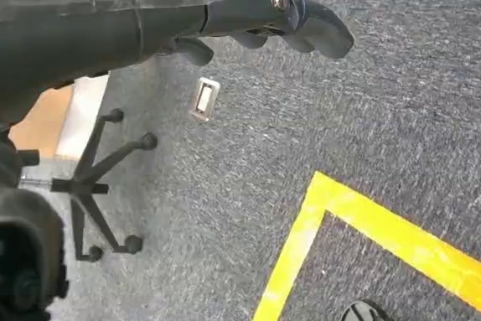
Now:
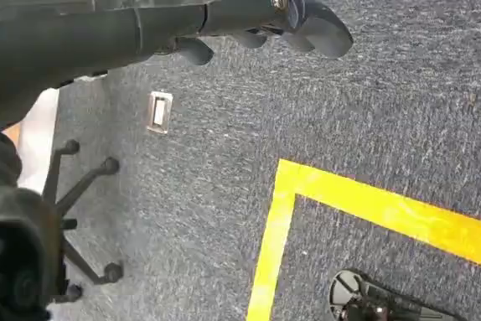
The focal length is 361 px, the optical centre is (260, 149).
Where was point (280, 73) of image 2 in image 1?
[332, 83]
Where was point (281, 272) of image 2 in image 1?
[296, 286]
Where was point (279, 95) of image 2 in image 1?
[327, 106]
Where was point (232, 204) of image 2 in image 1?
[259, 205]
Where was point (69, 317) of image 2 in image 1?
[86, 274]
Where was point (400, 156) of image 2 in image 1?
[444, 196]
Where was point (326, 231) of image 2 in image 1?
[349, 256]
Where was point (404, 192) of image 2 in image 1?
[441, 235]
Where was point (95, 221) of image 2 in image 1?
[125, 191]
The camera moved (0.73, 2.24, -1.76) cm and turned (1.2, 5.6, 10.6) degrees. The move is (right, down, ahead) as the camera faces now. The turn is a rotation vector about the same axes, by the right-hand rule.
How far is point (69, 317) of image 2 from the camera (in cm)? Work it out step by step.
Same point in image 1: (86, 274)
Lens distortion: small
Corrected for the turn = (86, 274) rotated by (-1.2, -5.6, -10.6) degrees = (68, 324)
Disparity in y = 324 - 317 = 7 px, too small to triangulate
Estimated depth ≈ 136.8 cm
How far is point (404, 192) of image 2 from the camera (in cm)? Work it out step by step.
Same point in image 1: (441, 235)
Lens distortion: small
Corrected for the turn = (441, 235) rotated by (-1.2, -5.6, -10.6) degrees = (412, 209)
Disparity in y = 209 - 192 = 17 px
Pixels from centre = 209 - 149 = 60 px
Depth = (focal length · move down - pixels from centre · move ahead) / disparity = (361 · 2.24 - 60 · (-1.76)) / 17 = (808.64 - (-105.6)) / 17 = 914.24 / 17 = 53.8 cm
